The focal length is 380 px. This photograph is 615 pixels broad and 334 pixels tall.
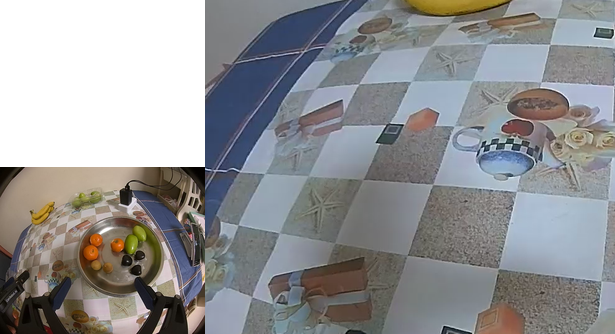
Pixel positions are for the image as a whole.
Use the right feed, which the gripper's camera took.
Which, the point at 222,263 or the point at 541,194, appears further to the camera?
the point at 222,263

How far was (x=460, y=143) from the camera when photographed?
0.319 m

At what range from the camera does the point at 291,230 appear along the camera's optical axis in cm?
33.0

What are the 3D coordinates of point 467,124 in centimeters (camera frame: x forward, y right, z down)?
(33.2, 4.9, -3.7)

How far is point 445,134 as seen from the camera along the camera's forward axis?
334 mm

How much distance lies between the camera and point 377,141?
359 millimetres

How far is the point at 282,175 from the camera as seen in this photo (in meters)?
0.382

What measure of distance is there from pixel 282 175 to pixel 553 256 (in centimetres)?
27.9

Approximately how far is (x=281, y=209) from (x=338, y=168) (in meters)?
0.067

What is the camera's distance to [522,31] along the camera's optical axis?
40.0 centimetres

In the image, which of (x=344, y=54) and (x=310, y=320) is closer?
(x=310, y=320)

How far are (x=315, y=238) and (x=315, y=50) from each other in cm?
33.3

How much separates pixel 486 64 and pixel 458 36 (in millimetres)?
73

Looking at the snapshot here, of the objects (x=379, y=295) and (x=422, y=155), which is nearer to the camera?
(x=379, y=295)

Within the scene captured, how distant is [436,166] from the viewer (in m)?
0.313

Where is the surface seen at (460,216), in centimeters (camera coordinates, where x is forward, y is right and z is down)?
(27.5, 3.7, 3.6)

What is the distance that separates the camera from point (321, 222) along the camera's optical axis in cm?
32.1

